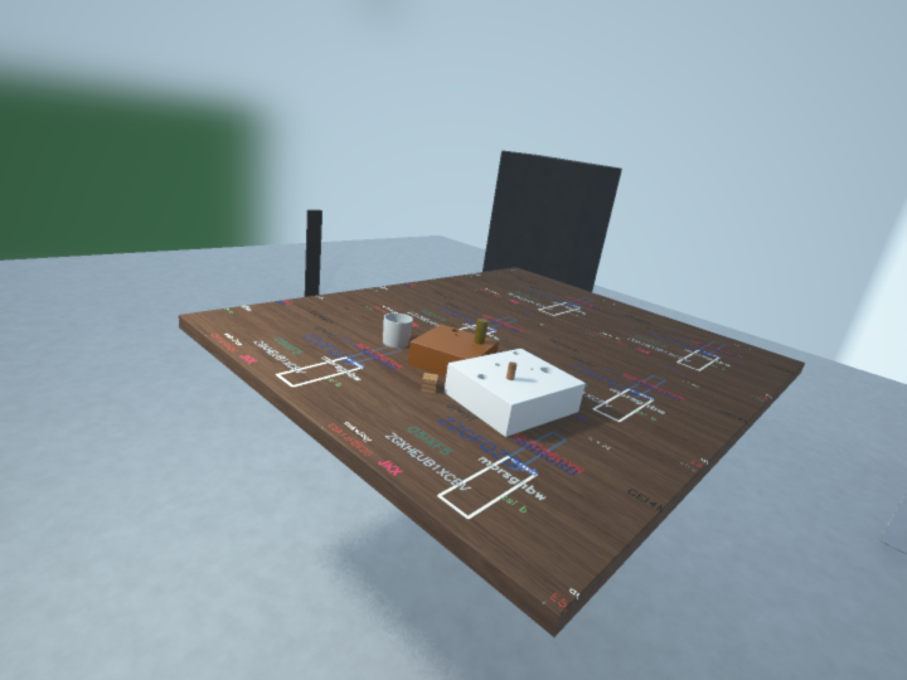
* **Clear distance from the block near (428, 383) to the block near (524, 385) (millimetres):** 15
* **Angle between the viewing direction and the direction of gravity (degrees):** 68
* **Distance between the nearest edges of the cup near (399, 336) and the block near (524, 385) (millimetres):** 177
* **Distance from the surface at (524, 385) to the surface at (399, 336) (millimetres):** 294
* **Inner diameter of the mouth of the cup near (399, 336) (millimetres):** 51
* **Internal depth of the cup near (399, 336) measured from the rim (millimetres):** 45
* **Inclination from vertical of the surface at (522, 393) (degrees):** 89
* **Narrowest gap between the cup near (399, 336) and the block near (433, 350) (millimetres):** 40
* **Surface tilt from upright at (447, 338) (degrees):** 89
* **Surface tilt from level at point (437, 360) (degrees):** 90
